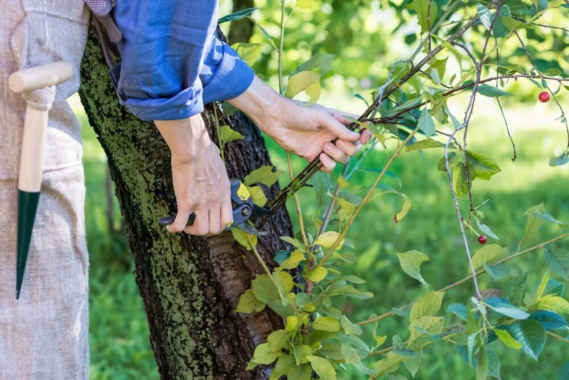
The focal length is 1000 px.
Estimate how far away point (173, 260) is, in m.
1.71
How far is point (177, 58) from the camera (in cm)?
139.6
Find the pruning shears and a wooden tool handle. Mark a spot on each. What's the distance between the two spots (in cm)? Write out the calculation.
Pruning shears: pixel (239, 211), depth ~ 158.4 cm
Wooden tool handle: pixel (40, 76), depth ~ 131.3 cm
Gap across the image ~ 31.0 cm
Depth gap = 158.4 - 131.3 = 27.1 cm
Total distance = sqrt(gap across the image**2 + depth gap**2) = sqrt(31.0**2 + 27.1**2) = 41.2 cm
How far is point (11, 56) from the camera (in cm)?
135.5
